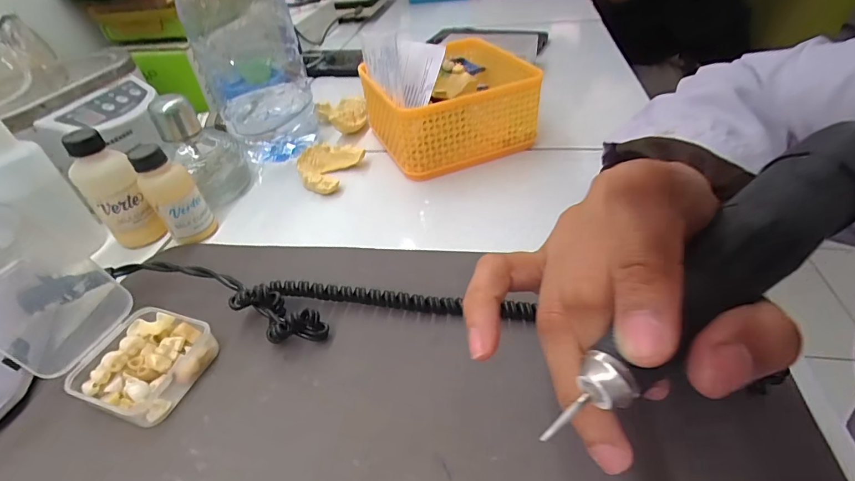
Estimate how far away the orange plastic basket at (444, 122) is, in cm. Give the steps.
Opposite edges: (367, 118), (543, 75)
Physical size ≈ 17.1 cm
Apparent size = sqrt((543 - 367)^2 + (118 - 75)^2) = 181 px
Focal length ≈ 420 px
Depth = focal length * physical size / apparent size = 420 * 17.1 / 181 = 39.7 cm
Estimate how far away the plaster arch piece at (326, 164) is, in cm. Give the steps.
Opposite edges: (297, 158), (363, 158)
Physical size ≈ 5.7 cm
Apparent size = 363 - 297 = 66 px
Depth = focal length * physical size / apparent size = 420 * 5.7 / 66 = 36.3 cm
